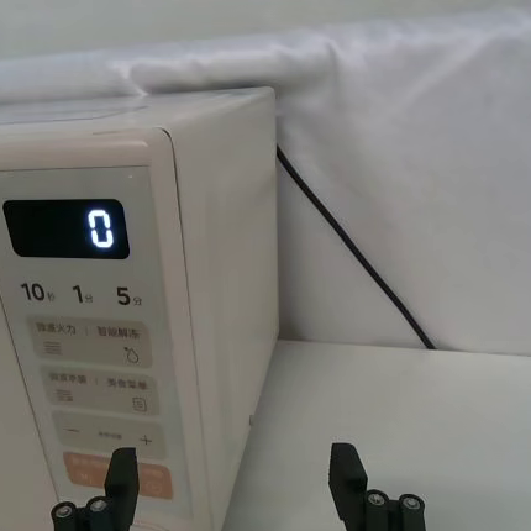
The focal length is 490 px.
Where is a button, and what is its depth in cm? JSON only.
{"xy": [80, 431], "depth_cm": 23.6}
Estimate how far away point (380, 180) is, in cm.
42.1
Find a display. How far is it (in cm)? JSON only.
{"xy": [75, 229], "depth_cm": 18.7}
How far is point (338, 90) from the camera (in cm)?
39.6
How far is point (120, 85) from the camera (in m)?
0.439
